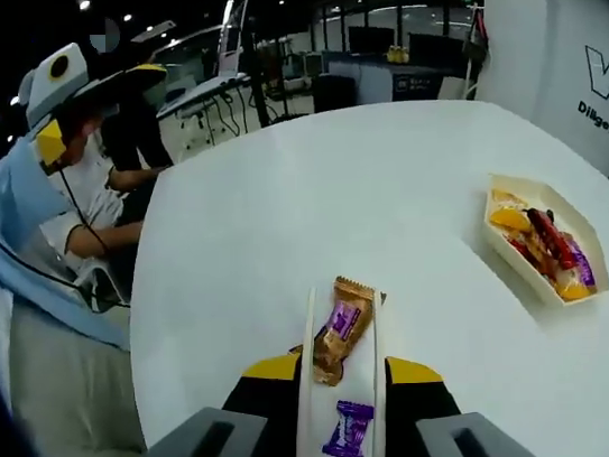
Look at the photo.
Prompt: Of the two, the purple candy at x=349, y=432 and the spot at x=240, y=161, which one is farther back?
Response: spot at x=240, y=161

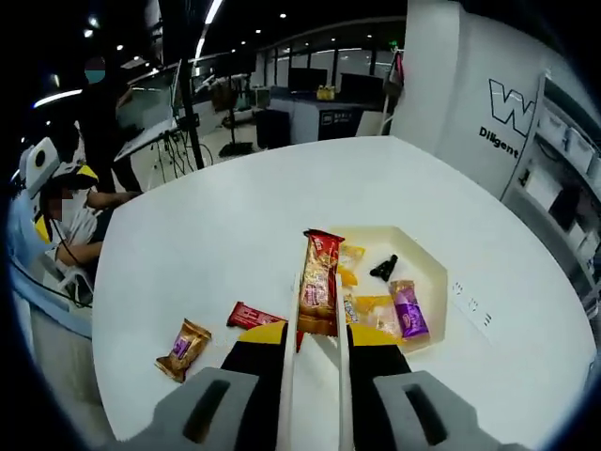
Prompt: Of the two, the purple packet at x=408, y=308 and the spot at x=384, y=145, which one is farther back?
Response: spot at x=384, y=145

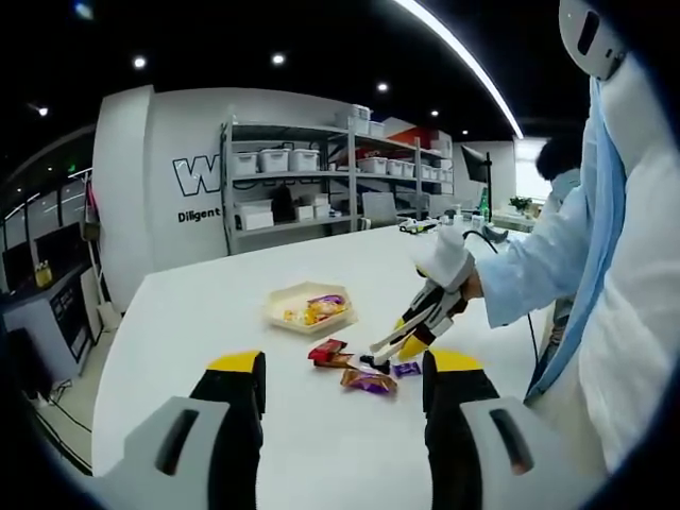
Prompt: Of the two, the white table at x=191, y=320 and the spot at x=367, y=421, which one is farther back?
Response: white table at x=191, y=320

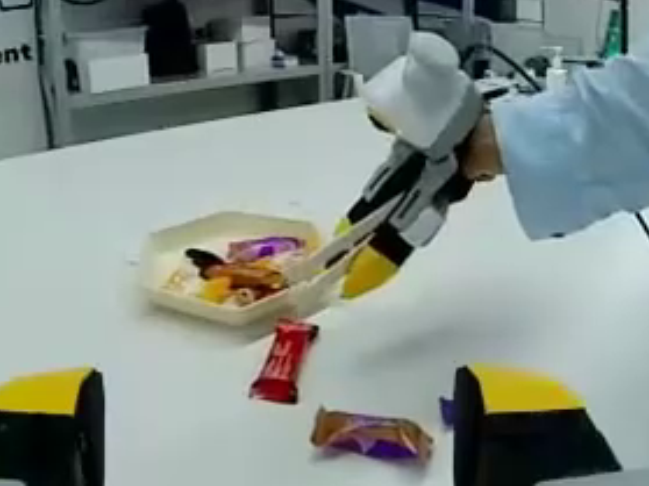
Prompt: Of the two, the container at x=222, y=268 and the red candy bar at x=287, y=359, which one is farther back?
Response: container

